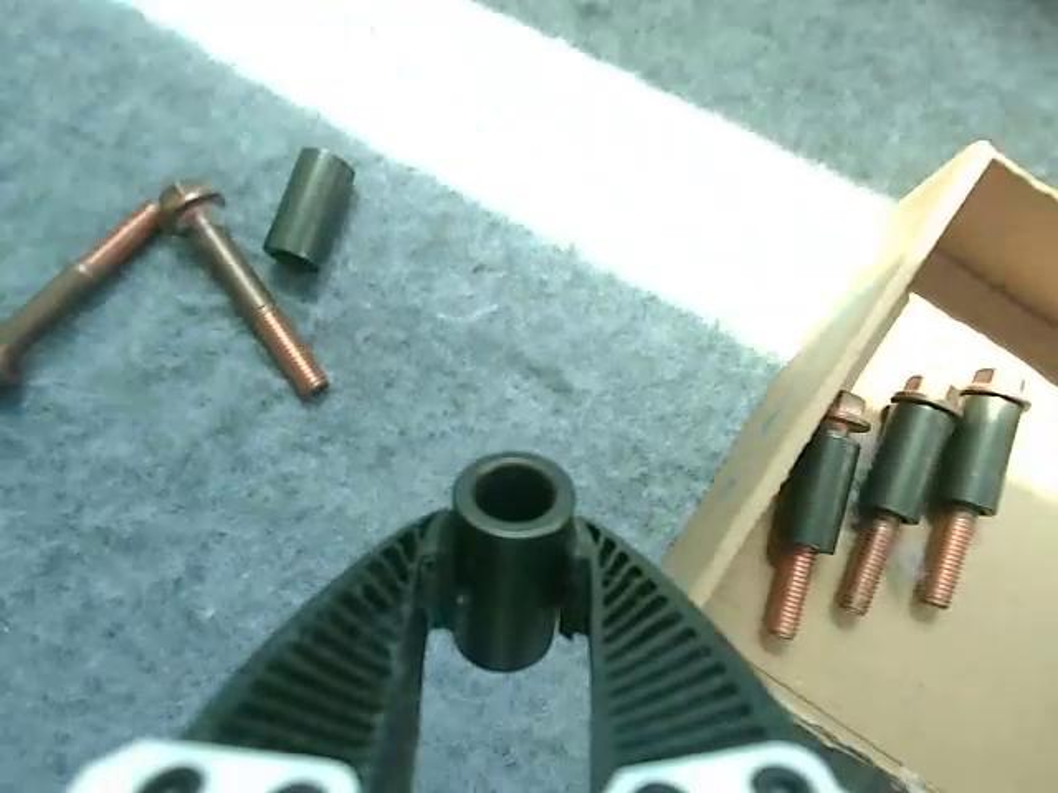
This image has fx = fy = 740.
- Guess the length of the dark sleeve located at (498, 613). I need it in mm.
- 39 millimeters.
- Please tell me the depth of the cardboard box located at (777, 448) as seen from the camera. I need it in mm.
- 190 millimeters.
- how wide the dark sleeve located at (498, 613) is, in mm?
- 19 millimeters.
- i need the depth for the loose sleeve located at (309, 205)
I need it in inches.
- 8.9 inches.
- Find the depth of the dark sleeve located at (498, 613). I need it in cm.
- 12.1 centimeters.
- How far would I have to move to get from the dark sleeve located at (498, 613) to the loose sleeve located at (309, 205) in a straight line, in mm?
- 155 millimeters.
